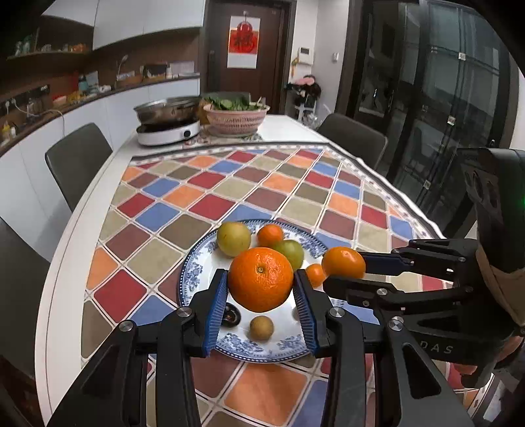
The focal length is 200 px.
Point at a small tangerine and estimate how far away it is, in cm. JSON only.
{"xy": [270, 235], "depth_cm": 27.5}
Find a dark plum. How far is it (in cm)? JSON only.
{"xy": [232, 316], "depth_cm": 19.6}
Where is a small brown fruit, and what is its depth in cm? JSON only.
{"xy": [261, 327], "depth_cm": 18.7}
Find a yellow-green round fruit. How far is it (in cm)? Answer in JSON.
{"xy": [234, 238], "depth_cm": 25.7}
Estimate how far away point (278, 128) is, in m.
0.820
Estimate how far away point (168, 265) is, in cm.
26.4
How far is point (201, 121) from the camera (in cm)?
70.3
